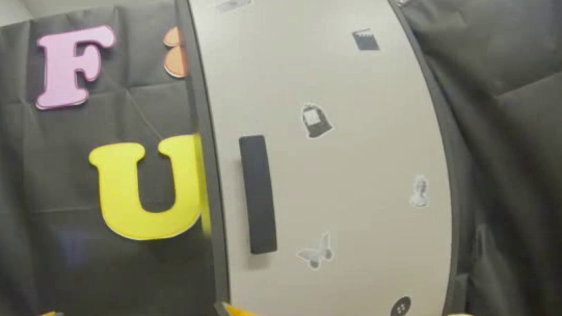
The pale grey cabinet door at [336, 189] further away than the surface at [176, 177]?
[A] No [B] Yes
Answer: [A] No
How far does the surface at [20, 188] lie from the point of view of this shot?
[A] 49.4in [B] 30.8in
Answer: [B] 30.8in
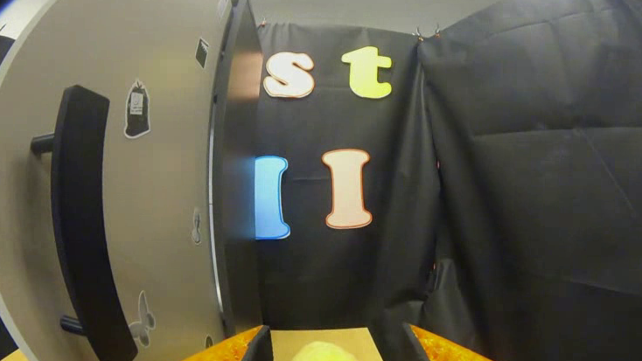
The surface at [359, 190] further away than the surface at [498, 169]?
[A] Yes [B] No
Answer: [A] Yes
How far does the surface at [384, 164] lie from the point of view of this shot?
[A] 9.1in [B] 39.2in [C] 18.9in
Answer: [B] 39.2in
